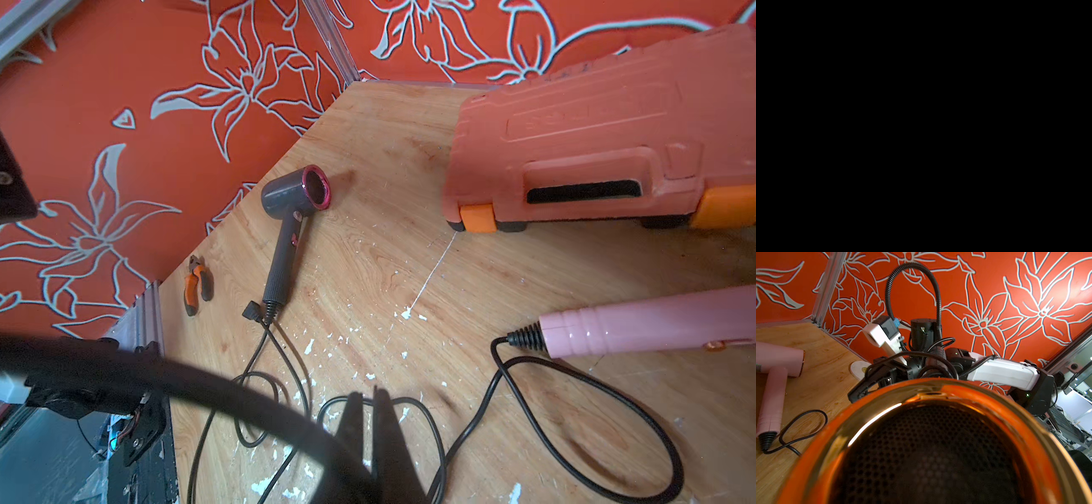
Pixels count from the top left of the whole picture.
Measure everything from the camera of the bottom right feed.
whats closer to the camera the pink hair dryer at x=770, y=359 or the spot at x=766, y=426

The spot at x=766, y=426.

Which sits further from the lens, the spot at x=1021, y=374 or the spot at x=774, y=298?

The spot at x=774, y=298.

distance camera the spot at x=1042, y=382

Roughly 335 millimeters.

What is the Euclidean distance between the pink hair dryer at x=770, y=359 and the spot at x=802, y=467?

Roughly 464 millimeters.

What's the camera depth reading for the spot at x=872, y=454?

Roughly 67 millimeters.

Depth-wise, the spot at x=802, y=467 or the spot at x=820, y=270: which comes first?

The spot at x=802, y=467.

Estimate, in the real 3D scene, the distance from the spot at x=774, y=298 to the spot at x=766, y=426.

Roughly 444 millimeters.

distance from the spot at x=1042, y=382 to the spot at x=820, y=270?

Roughly 862 millimeters.

